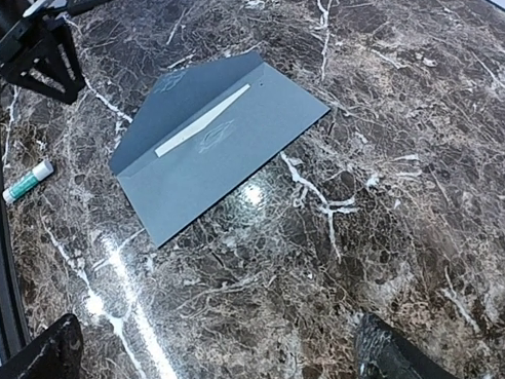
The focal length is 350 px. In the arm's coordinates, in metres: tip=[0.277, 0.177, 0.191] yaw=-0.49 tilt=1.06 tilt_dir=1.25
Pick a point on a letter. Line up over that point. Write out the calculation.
Letter: pixel (201, 121)
Going straight down, the gripper lands at: (288, 351)
Offset right in the image ≈ -0.073 m
Offset up in the image ≈ 0.239 m
Image right, in the arm's axes = (cos(yaw), sin(yaw)) = (cos(-0.49), sin(-0.49)) = (0.882, -0.471)
Image up, in the arm's axes = (-sin(yaw), cos(yaw)) = (0.471, 0.882)
Move = offset right × image right + offset up × image up = -0.073 × (0.882, -0.471) + 0.239 × (0.471, 0.882) = (0.048, 0.245) m
New position = tip + move = (0.277, 0.177) + (0.048, 0.245) = (0.325, 0.422) m
Distance to move = √(0.048² + 0.245²) = 0.250 m
Lined up already (within 0.02 m)? 0.250 ≥ 0.02, so no
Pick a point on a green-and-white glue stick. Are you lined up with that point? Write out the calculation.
Green-and-white glue stick: pixel (27, 181)
Going straight down, the gripper lands at: (288, 351)
Offset right in the image ≈ -0.315 m
Offset up in the image ≈ 0.198 m
Image right, in the arm's axes = (cos(yaw), sin(yaw)) = (cos(-0.49), sin(-0.49)) = (0.882, -0.471)
Image up, in the arm's axes = (-sin(yaw), cos(yaw)) = (0.471, 0.882)
Move = offset right × image right + offset up × image up = -0.315 × (0.882, -0.471) + 0.198 × (0.471, 0.882) = (-0.185, 0.323) m
New position = tip + move = (0.277, 0.177) + (-0.185, 0.323) = (0.092, 0.500) m
Distance to move = √((-0.185)² + 0.323²) = 0.372 m
Lined up (within 0.02 m)? 0.372 ≥ 0.02, so no
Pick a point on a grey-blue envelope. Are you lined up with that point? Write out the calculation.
Grey-blue envelope: pixel (237, 167)
Going straight down, the gripper lands at: (288, 351)
Offset right in the image ≈ -0.035 m
Offset up in the image ≈ 0.172 m
Image right, in the arm's axes = (cos(yaw), sin(yaw)) = (cos(-0.49), sin(-0.49)) = (0.882, -0.471)
Image up, in the arm's axes = (-sin(yaw), cos(yaw)) = (0.471, 0.882)
Move = offset right × image right + offset up × image up = -0.035 × (0.882, -0.471) + 0.172 × (0.471, 0.882) = (0.050, 0.168) m
New position = tip + move = (0.277, 0.177) + (0.050, 0.168) = (0.327, 0.345) m
Distance to move = √(0.050² + 0.168²) = 0.175 m
Lined up (within 0.02 m)? 0.175 ≥ 0.02, so no
